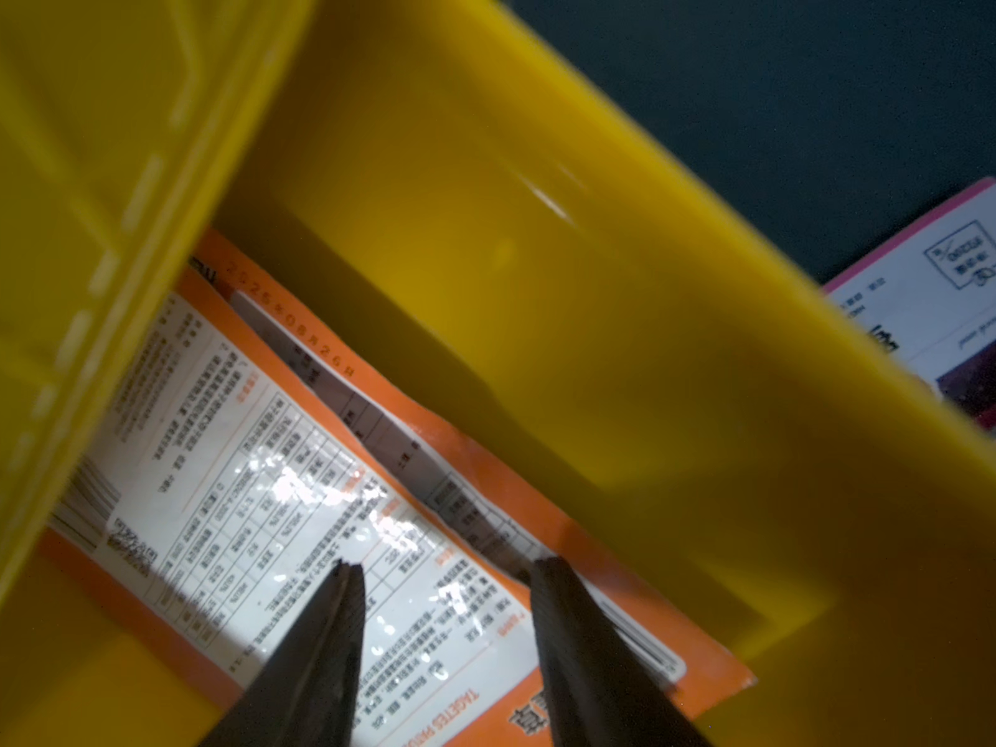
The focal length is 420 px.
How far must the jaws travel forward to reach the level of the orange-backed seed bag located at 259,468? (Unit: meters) 0.027 m along the approach axis.
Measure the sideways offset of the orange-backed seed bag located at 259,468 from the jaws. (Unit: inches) I'd say 2.1 in left.
